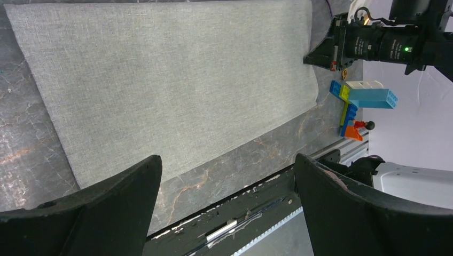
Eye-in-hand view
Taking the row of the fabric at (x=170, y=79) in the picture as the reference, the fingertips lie below it.
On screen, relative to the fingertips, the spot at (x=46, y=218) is lower.
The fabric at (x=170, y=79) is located 9 inches from the end effector's fingertips.
